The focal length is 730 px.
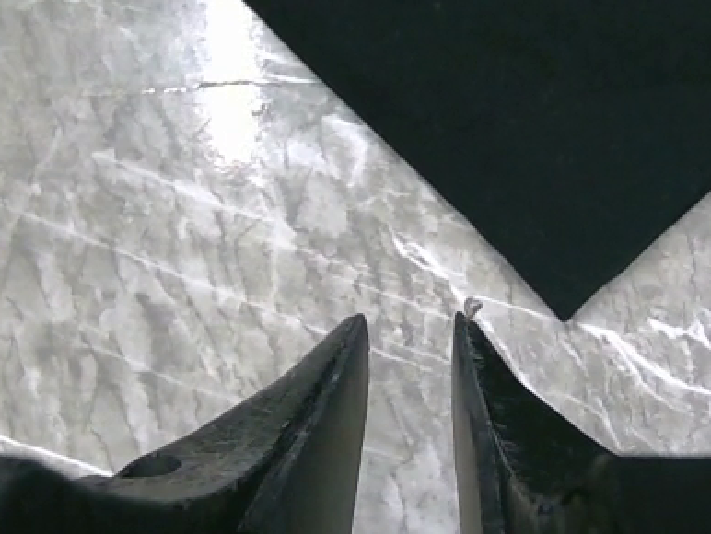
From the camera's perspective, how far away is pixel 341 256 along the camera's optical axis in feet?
0.823

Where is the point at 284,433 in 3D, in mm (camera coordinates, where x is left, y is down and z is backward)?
(8, 20, -90)

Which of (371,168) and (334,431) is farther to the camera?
(371,168)

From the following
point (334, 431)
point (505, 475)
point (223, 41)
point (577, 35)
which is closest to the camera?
point (505, 475)

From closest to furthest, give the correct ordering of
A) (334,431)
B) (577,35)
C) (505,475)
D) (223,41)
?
1. (505,475)
2. (334,431)
3. (577,35)
4. (223,41)

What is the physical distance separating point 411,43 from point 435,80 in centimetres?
1.5

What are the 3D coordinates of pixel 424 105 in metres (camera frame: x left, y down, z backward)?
(-0.023, -0.054, -0.239)

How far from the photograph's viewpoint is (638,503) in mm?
32

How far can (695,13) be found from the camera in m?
0.222

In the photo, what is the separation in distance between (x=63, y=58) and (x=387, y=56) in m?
0.116

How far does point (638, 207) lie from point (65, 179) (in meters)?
0.198

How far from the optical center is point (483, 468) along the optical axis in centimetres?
7.9

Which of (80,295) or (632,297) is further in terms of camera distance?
(80,295)

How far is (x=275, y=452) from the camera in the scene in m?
0.084

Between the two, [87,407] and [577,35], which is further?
[87,407]

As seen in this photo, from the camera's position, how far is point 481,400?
9.9 centimetres

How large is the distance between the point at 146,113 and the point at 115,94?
13 millimetres

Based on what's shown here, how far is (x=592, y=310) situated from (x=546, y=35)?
93mm

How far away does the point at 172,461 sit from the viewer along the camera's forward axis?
0.082 m

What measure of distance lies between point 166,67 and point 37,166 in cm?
5.8

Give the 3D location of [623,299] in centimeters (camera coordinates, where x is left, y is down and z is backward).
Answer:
(-9.0, 1.1, -23.6)

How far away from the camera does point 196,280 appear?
10.22 inches

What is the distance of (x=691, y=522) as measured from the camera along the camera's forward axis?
3.1 centimetres
